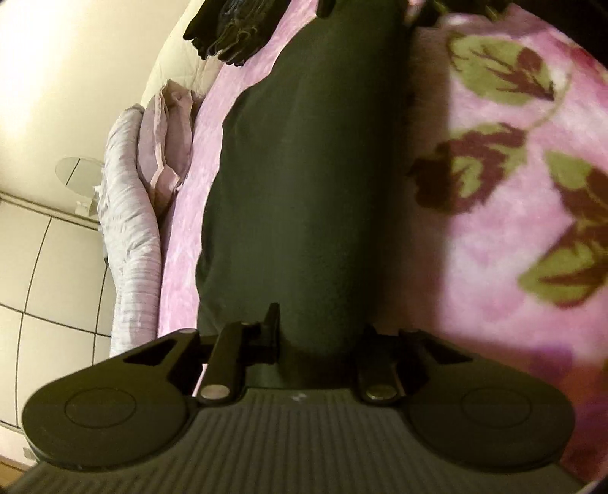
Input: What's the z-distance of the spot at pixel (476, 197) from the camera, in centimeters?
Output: Its depth is about 9.9 cm.
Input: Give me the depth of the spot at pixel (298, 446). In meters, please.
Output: It's 0.045 m away.
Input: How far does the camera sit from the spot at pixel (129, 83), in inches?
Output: Approximately 39.2 in.
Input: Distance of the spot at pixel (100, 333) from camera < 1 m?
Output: no
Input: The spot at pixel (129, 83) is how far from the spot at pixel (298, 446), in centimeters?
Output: It comes to 146.7 cm.
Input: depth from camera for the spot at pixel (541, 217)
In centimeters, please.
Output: 7.3 cm, roughly.
